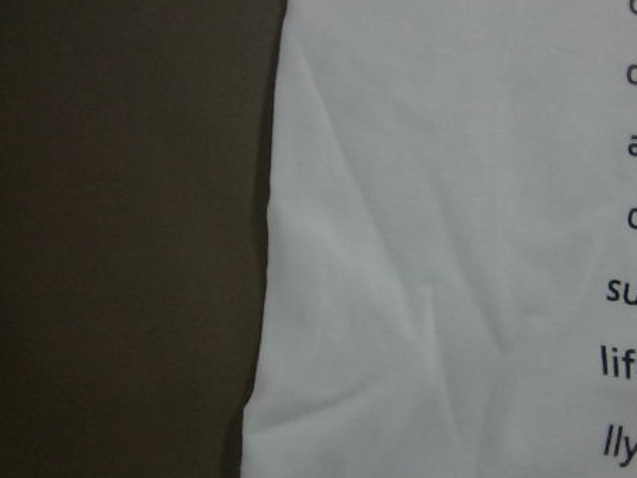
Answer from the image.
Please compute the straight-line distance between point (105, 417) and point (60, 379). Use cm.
1.5 centimeters.
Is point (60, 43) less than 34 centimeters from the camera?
Yep.
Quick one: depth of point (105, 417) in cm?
16.5 centimeters.
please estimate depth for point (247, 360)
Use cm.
17.5 centimeters.
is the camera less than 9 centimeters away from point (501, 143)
Nope.
